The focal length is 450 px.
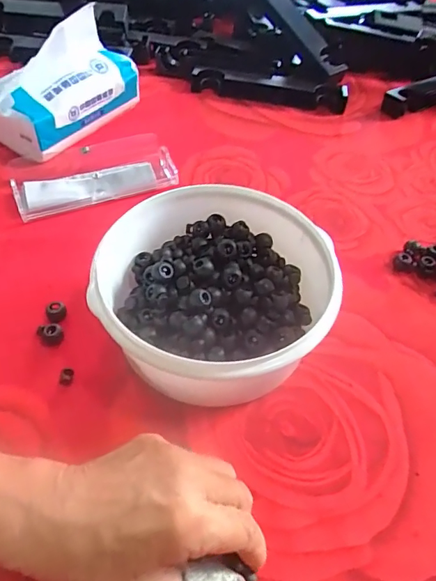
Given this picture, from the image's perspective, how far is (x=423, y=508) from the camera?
0.928 ft

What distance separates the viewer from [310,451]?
303 millimetres

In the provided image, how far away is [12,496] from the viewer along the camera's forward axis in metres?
0.213

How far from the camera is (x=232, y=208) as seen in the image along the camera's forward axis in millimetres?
359

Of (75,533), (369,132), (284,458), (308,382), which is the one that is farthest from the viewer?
(369,132)

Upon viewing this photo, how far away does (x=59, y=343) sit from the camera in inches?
13.60

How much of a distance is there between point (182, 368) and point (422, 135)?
0.453m

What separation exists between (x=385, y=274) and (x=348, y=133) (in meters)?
0.219

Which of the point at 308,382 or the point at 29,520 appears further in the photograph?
the point at 308,382

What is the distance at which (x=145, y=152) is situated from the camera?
46.8 cm

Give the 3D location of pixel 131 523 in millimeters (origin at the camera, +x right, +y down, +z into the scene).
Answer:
(-39, 105, 204)

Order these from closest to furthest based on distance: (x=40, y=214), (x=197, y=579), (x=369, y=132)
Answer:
(x=197, y=579), (x=40, y=214), (x=369, y=132)

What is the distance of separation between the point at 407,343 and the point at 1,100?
17.21 inches

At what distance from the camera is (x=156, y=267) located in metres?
0.333

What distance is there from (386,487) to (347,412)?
0.172ft

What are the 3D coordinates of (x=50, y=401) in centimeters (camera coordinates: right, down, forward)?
(-11.7, 7.7, 31.7)

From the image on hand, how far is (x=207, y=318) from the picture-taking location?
1.056ft

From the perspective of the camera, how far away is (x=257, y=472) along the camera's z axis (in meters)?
0.295

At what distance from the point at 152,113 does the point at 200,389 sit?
0.382 metres

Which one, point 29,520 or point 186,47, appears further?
point 186,47

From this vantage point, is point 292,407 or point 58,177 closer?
point 292,407

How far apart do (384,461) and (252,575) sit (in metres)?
0.113

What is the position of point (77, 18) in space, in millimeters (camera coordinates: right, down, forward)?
(-143, -278, 464)
